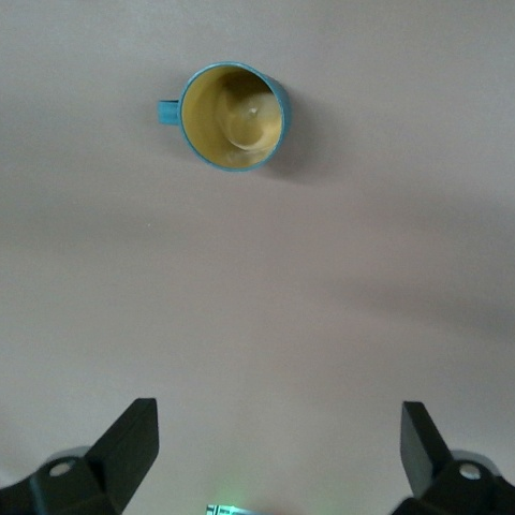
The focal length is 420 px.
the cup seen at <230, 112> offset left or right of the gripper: left 6.7 centimetres
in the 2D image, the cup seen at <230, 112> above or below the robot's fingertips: above
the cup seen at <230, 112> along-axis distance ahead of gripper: 27.1 centimetres
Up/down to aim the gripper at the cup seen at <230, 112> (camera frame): up
